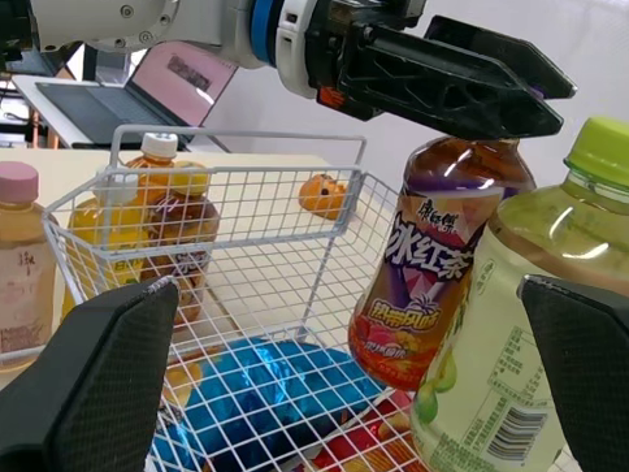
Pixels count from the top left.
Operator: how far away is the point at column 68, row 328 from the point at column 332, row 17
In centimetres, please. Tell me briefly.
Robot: My estimate is 18 centimeters.
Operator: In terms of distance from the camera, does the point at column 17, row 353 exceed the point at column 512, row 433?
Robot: yep
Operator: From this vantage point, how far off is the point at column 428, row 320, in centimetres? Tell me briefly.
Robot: Roughly 25 centimeters from the viewpoint.
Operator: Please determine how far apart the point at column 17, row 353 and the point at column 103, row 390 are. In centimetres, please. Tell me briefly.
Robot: About 30 centimeters apart.
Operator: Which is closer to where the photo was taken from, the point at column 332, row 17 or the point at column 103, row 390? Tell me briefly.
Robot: The point at column 103, row 390 is in front.
